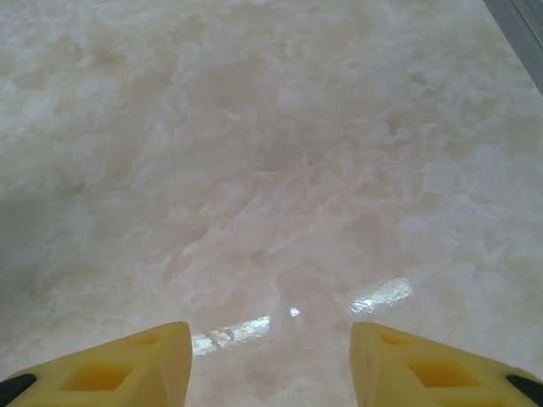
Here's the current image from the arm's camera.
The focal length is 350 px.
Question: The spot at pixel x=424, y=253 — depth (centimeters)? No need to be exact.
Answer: Close to 25 cm.

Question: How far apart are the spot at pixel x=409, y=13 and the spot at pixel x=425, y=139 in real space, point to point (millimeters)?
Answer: I'd say 121 mm.

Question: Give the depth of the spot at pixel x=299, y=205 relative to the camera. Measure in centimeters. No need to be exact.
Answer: I'd say 27 cm.

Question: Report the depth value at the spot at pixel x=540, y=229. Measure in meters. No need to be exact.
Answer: Around 0.25 m.

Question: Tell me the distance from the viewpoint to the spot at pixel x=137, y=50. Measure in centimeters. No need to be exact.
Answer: The camera is 32 cm from the spot at pixel x=137, y=50.

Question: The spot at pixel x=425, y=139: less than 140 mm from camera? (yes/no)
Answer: no

